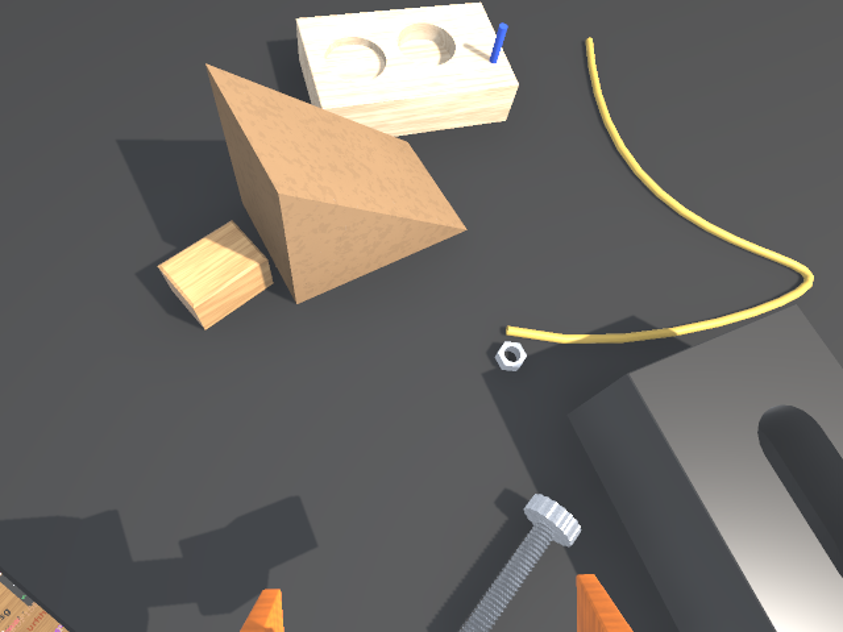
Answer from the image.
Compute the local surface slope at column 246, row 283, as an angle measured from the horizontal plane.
approximately 90 degrees

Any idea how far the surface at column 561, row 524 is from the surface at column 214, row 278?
approximately 18.4 cm

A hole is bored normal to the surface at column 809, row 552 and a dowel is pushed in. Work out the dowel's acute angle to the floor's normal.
approximately 0 degrees

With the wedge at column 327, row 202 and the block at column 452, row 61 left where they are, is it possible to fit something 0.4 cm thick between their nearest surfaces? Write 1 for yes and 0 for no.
1

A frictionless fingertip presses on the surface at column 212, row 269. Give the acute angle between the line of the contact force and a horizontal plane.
approximately 90 degrees

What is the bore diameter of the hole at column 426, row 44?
approximately 3.4 cm

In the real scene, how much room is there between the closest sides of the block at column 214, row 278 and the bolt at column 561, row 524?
approximately 16.0 cm

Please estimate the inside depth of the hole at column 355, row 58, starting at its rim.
approximately 0.5 cm

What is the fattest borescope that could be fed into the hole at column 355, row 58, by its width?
approximately 3.4 cm

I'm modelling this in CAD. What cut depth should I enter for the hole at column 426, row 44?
approximately 1.1 cm

